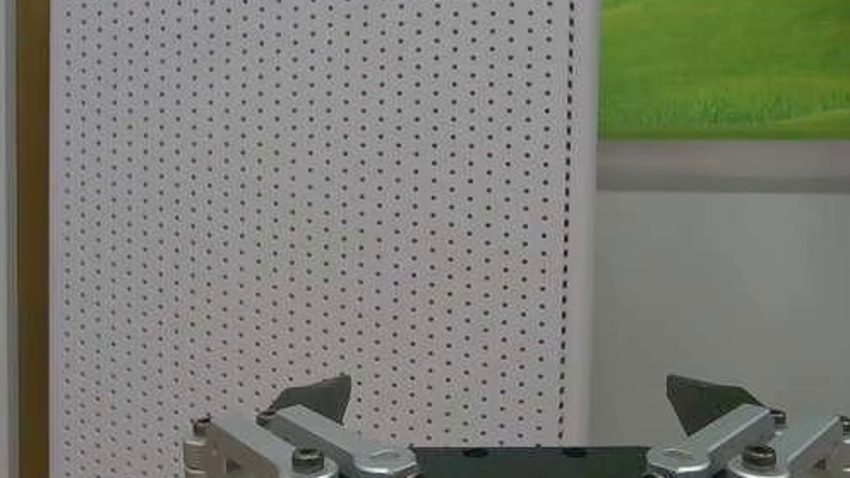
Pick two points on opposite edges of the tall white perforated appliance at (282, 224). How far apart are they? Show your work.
Real size ≈ 53.6 cm
Opposite edges: (52, 224), (588, 224)
Apparent size = 588 - 52 = 536 px
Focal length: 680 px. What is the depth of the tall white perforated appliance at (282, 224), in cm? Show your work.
Depth = focal length · real size / apparent size = 680 · 53.6 / 536 = 68.0 cm
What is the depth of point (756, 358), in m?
1.099
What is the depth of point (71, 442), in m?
0.685
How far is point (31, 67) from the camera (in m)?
0.748
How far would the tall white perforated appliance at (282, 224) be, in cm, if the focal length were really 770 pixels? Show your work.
Depth = focal length · real size / apparent size = 770 · 53.6 / 536 = 77.0 cm
